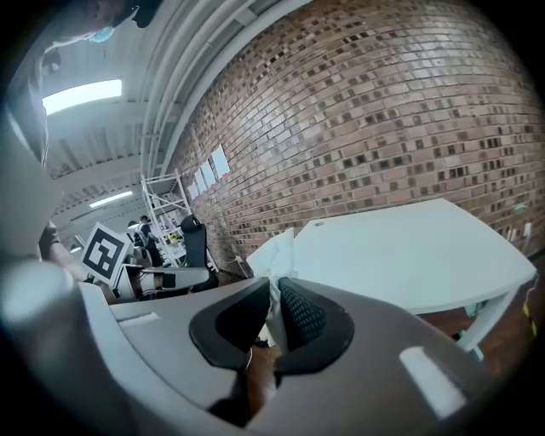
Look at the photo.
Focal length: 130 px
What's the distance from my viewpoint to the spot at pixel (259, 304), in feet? 0.3 feet
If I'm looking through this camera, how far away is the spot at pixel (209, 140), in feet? 3.9 feet
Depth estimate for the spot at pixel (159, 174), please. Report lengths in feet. 9.0 feet
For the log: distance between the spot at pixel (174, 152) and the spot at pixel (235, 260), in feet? 7.1 feet
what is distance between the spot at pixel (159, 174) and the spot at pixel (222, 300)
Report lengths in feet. 14.1 feet
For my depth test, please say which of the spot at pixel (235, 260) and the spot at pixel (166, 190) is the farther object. the spot at pixel (166, 190)
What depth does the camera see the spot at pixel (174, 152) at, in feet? 6.0 feet
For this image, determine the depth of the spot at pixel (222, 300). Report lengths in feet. 0.2 feet
